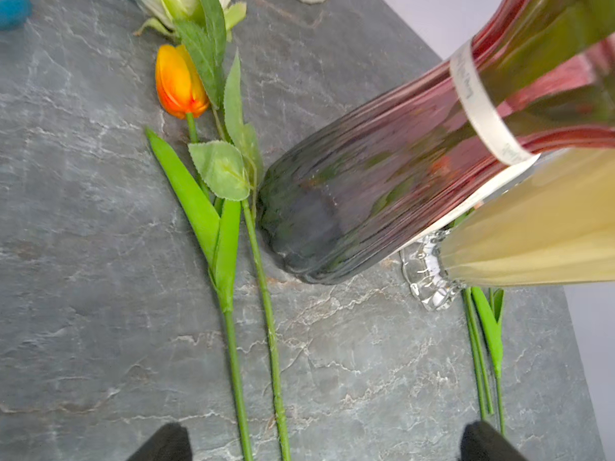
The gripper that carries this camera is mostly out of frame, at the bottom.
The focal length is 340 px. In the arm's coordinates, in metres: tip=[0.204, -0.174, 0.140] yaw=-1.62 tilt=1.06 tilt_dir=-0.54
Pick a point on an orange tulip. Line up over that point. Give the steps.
Orange tulip: at (181, 93)
Where the gripper would land: (168, 423)
Offset right in the picture ≈ -0.030 m (measured parallel to the ground, though from here the point appears right of the landing spot)
Offset up in the picture ≈ 0.182 m
Picture right, in the arm's axes = (cos(yaw), sin(yaw)) = (cos(-1.62), sin(-1.62)) = (-0.049, -0.999)
Picture up, in the arm's axes = (-sin(yaw), cos(yaw)) = (0.999, -0.049)
Move = offset right × picture right + offset up × picture up = -0.030 × (-0.049, -0.999) + 0.182 × (0.999, -0.049) = (0.183, 0.021) m
Target = tip + move = (0.204, -0.174) + (0.183, 0.021) = (0.387, -0.153) m
Length of the move = √(0.183² + 0.021²) = 0.184 m
Lined up to begin with (within 0.02 m)? 0.184 ≥ 0.02, so no
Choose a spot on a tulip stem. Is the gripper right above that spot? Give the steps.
Tulip stem: at (246, 205)
Where the gripper would land: (168, 423)
Offset right in the picture ≈ 0.028 m
Offset up in the picture ≈ 0.131 m
Picture right, in the arm's axes = (cos(yaw), sin(yaw)) = (cos(-1.62), sin(-1.62)) = (-0.049, -0.999)
Picture up, in the arm's axes = (-sin(yaw), cos(yaw)) = (0.999, -0.049)
Move = offset right × picture right + offset up × picture up = 0.028 × (-0.049, -0.999) + 0.131 × (0.999, -0.049) = (0.129, -0.034) m
Target = tip + move = (0.204, -0.174) + (0.129, -0.034) = (0.333, -0.208) m
Length of the move = √(0.129² + (-0.034)²) = 0.133 m
Lined up (within 0.02 m)? 0.133 ≥ 0.02, so no
